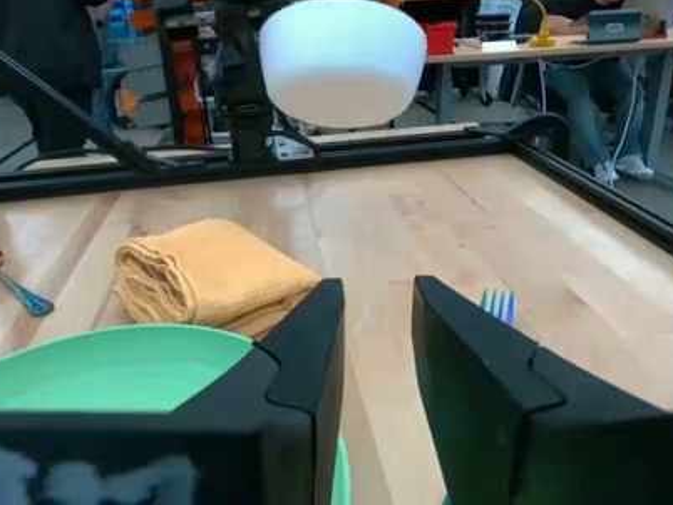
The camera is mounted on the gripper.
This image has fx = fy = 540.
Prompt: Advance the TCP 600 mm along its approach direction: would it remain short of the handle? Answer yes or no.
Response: no

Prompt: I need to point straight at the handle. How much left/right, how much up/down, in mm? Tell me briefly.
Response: 253 mm left and 181 mm down.

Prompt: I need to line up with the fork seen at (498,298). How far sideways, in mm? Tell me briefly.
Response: Estimate: 118 mm right.

